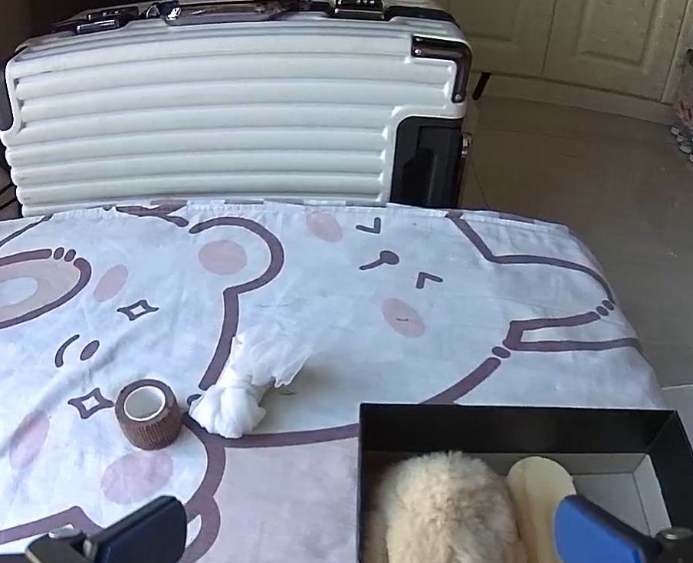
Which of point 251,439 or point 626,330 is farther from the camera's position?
point 626,330

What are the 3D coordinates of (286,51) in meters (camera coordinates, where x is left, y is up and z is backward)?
(0.056, 0.212, -0.494)

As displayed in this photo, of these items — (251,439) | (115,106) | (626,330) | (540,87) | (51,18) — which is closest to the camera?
(251,439)

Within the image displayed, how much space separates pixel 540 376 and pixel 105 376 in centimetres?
33.6

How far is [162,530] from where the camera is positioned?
4.00 inches

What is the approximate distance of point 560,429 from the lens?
321 millimetres

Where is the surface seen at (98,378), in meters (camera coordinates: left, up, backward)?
(0.192, -0.069, -0.406)

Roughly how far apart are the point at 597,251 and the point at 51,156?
79.7 cm

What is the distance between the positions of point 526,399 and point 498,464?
0.262ft

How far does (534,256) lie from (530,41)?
3.166 ft

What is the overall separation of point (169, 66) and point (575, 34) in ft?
3.675

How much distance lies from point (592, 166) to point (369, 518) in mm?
1059

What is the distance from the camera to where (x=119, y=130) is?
1.753 feet

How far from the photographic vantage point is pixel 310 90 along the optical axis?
1.705ft

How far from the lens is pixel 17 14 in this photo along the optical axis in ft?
2.145

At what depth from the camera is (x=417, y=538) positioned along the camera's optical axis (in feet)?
0.791

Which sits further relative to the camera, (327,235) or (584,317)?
(327,235)

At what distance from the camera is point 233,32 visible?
0.494m

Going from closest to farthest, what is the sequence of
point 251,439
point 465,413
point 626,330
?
point 465,413 → point 251,439 → point 626,330

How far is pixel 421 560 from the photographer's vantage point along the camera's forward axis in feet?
0.760

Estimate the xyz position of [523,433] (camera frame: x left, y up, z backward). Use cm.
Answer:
(-10.6, -9.0, -32.2)

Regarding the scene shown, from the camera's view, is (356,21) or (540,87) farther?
(540,87)

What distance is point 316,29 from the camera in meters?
0.502
